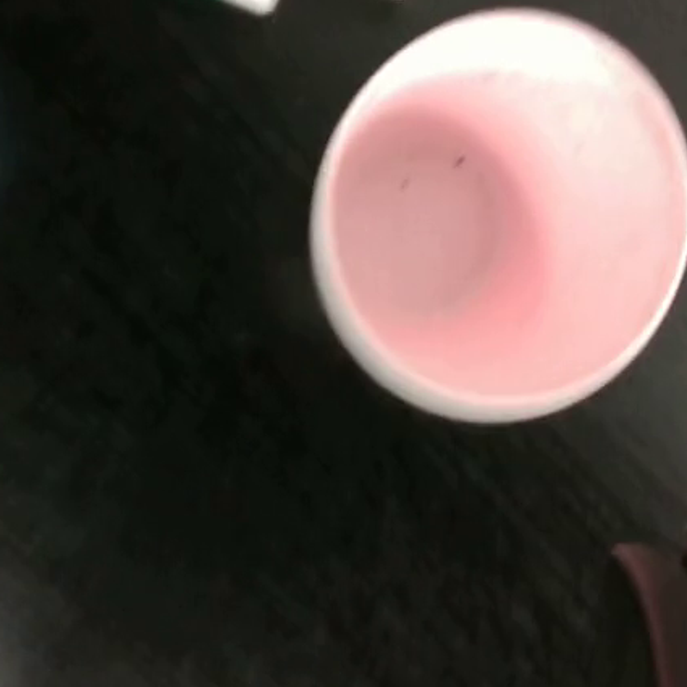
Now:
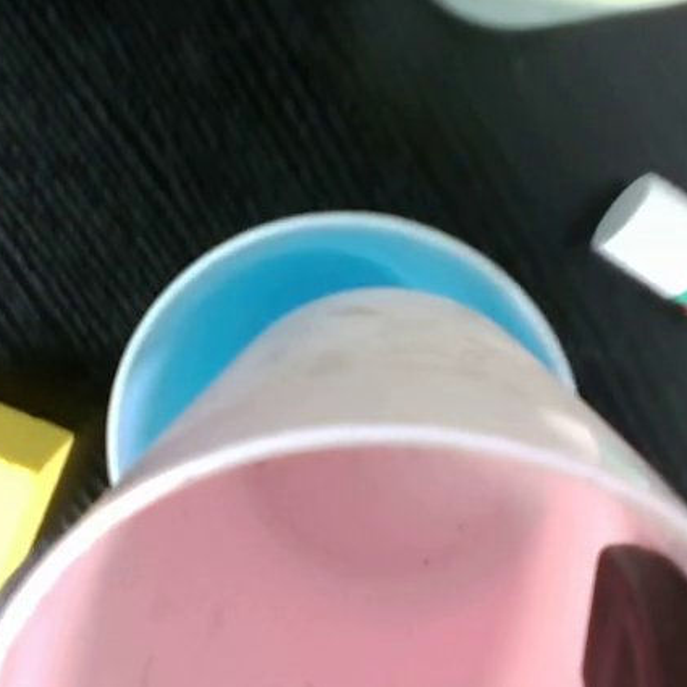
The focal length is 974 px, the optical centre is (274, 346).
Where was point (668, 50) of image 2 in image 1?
out of view
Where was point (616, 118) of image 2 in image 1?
out of view
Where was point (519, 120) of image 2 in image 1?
out of view
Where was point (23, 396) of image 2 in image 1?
out of view
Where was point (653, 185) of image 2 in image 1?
out of view
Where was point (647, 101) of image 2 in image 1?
out of view
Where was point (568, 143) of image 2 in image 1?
out of view
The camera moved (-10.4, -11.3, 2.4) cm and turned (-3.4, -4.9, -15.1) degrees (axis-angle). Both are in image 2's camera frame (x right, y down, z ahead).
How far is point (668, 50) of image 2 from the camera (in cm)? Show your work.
Match in image 1: out of view, so can't triangulate
Depth ≈ 22.7 cm
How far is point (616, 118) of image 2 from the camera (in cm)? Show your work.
Match in image 1: out of view, so can't triangulate
Depth ≈ 22.9 cm
